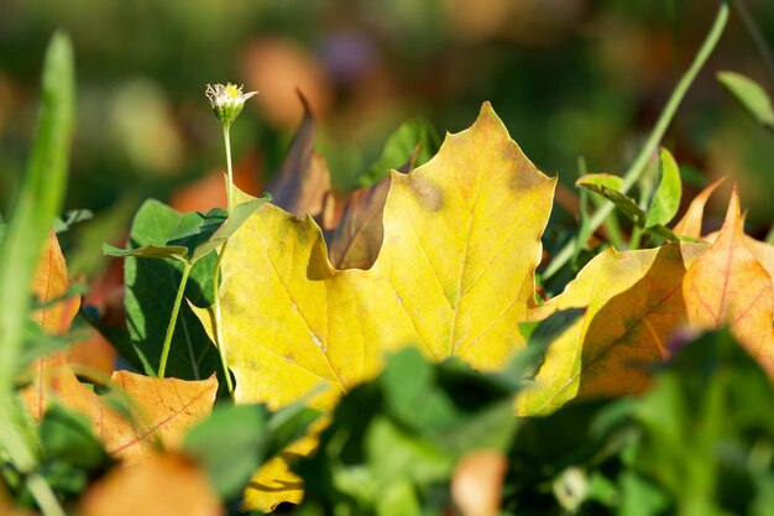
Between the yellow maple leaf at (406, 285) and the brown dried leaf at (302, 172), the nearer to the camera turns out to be the yellow maple leaf.
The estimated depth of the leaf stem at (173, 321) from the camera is 16.1 in.
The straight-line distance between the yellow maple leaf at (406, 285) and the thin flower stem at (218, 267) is 1.8 in.
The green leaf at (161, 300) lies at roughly 18.2 in from the camera.
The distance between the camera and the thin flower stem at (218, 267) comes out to 16.1 in.
